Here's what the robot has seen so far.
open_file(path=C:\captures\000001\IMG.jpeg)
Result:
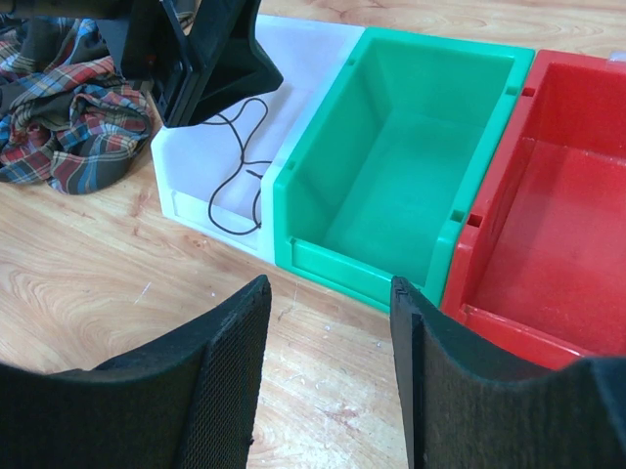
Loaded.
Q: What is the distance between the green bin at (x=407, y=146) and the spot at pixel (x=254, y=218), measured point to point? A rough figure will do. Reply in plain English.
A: A straight line from the green bin at (x=407, y=146) to the spot at pixel (x=254, y=218) would be 14 centimeters long.
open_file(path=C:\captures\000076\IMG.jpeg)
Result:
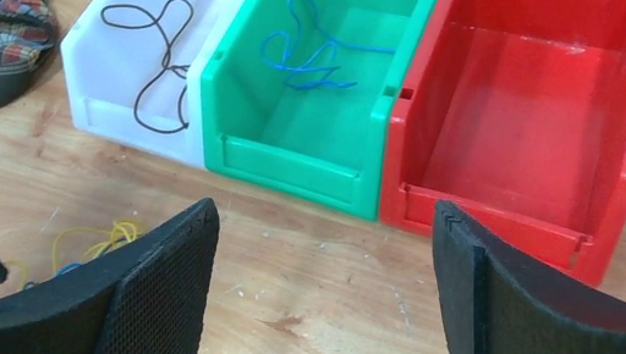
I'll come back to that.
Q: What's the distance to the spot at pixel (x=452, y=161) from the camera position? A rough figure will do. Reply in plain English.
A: The depth of the spot at pixel (x=452, y=161) is 33 centimeters.
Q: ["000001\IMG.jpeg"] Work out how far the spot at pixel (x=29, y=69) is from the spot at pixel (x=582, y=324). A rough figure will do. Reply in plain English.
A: Going straight from the spot at pixel (x=29, y=69) to the spot at pixel (x=582, y=324) covers 57 centimeters.
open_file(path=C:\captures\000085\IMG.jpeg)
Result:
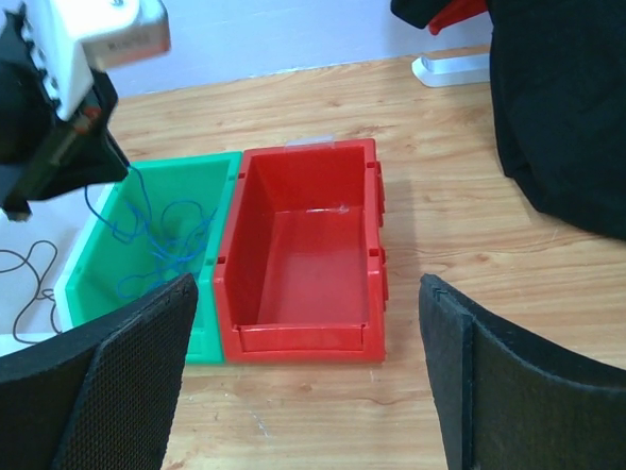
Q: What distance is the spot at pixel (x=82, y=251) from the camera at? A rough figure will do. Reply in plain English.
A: The distance between the lens and the spot at pixel (x=82, y=251) is 38 centimeters.
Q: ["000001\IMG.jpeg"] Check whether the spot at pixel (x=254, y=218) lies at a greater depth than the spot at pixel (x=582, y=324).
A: yep
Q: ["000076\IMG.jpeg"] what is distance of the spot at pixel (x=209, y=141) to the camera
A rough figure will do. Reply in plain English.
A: The spot at pixel (x=209, y=141) is at a depth of 34 centimeters.
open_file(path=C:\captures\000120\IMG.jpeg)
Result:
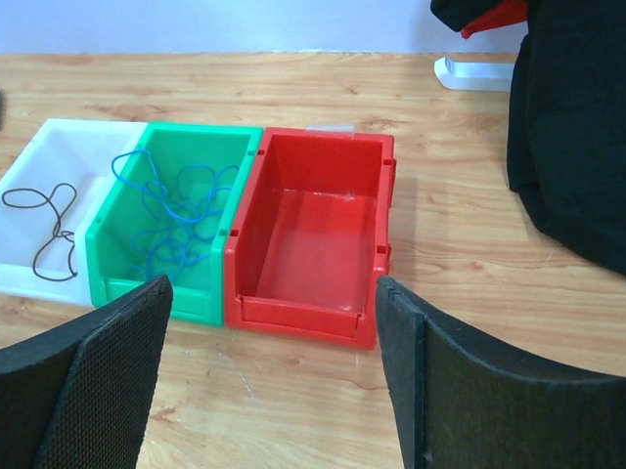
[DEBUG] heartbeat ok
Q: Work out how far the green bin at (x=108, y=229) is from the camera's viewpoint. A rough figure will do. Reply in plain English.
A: From where the picture was taken, the green bin at (x=108, y=229) is about 35 centimeters away.
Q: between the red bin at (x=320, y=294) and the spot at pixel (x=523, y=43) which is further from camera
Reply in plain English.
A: Of the red bin at (x=320, y=294) and the spot at pixel (x=523, y=43), the more remote from the camera is the spot at pixel (x=523, y=43).
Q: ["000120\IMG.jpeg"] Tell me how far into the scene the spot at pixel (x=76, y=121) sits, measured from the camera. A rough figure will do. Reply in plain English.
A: The spot at pixel (x=76, y=121) is at a depth of 43 centimeters.
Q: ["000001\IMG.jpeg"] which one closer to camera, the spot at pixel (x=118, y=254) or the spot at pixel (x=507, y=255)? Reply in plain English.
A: The nearer to the camera, of the spot at pixel (x=118, y=254) and the spot at pixel (x=507, y=255), is the spot at pixel (x=507, y=255).
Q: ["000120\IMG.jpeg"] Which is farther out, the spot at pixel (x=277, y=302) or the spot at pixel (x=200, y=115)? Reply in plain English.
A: Between the spot at pixel (x=200, y=115) and the spot at pixel (x=277, y=302), the one that lies farther from the camera is the spot at pixel (x=200, y=115).
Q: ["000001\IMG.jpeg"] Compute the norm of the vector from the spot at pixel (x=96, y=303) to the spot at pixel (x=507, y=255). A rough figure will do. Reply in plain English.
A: From the spot at pixel (x=96, y=303) to the spot at pixel (x=507, y=255) it is 35 centimeters.
